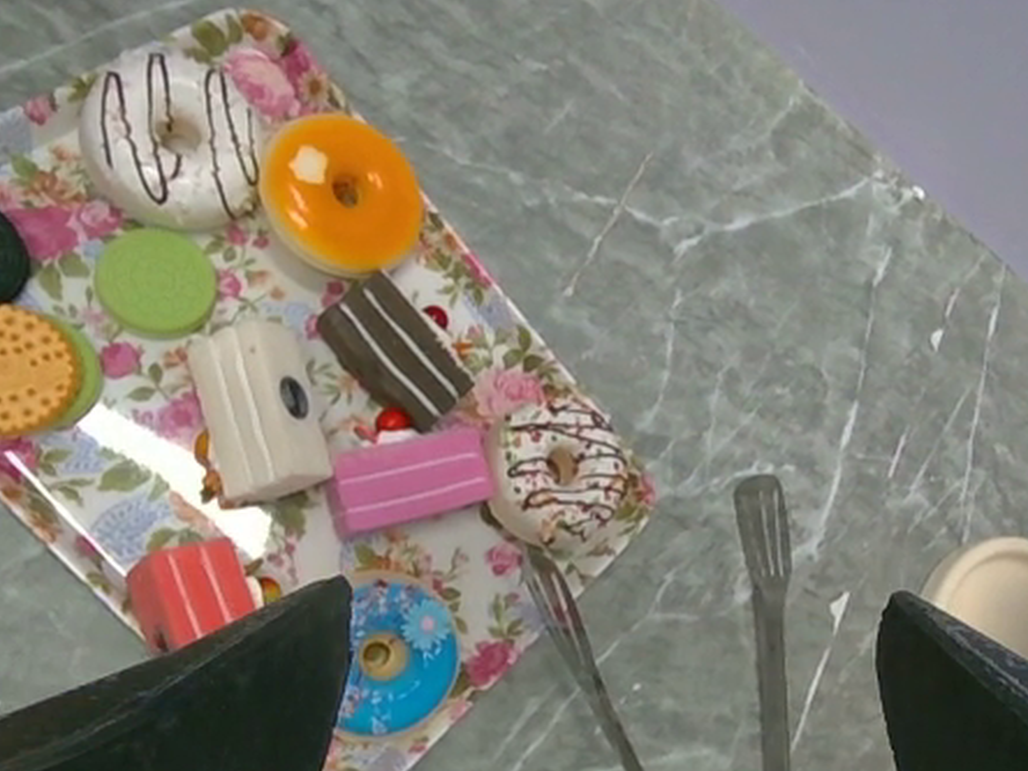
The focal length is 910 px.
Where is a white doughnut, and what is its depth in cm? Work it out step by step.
Position in the image: (170, 133)
Endpoints: (164, 225), (174, 52)
Size in pixels = sqrt((174 - 164)^2 + (225 - 52)^2) = 173 px
Actual size: about 7.0 cm
Distance = focal length * actual size / size in pixels = 910 * 7.0 / 173 = 36.8 cm
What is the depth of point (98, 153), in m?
0.34
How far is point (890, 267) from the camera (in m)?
0.58
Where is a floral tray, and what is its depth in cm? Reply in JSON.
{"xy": [107, 489], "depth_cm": 35.2}
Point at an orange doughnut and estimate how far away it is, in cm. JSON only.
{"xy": [339, 191], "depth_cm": 39.2}
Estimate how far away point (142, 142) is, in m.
0.35
